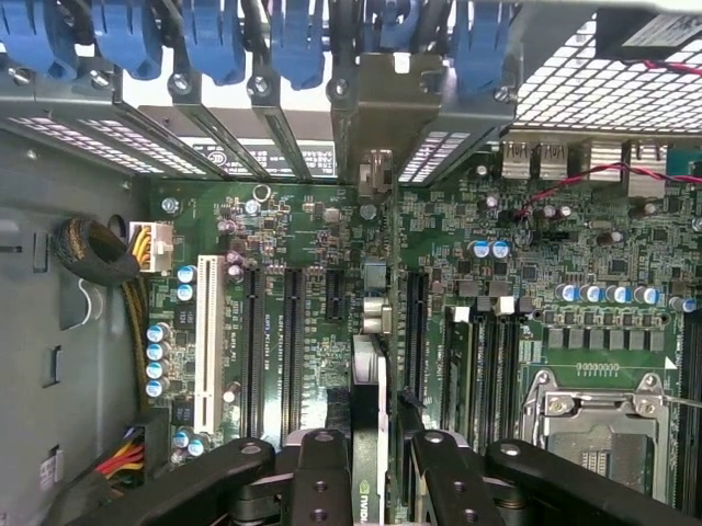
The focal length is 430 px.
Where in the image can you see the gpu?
(369, 382)

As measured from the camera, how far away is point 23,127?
0.13 meters

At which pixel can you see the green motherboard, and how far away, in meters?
[547,253], 0.218 meters

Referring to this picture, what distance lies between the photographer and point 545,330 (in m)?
0.22

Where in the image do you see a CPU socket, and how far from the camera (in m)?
[599, 422], 0.217 m

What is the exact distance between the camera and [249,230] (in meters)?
0.22

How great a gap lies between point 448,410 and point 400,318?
0.173ft

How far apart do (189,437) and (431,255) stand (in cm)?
15.2

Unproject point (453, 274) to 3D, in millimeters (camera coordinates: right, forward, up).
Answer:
(52, 218, -3)

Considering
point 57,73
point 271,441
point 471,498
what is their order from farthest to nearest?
point 271,441
point 57,73
point 471,498

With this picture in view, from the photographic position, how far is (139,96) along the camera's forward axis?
112 mm

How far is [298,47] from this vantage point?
9.7 centimetres

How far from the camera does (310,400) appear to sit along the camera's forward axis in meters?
0.22

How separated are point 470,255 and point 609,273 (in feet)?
0.24

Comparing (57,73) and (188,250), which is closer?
(57,73)

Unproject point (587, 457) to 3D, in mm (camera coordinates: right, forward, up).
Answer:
(121, 219, -97)

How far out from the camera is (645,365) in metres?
0.22

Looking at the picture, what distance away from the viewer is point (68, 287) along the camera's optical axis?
16.8cm

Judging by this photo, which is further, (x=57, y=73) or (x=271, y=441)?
(x=271, y=441)

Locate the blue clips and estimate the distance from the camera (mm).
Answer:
(297,37), 95 mm

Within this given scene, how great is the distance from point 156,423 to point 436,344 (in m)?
0.14
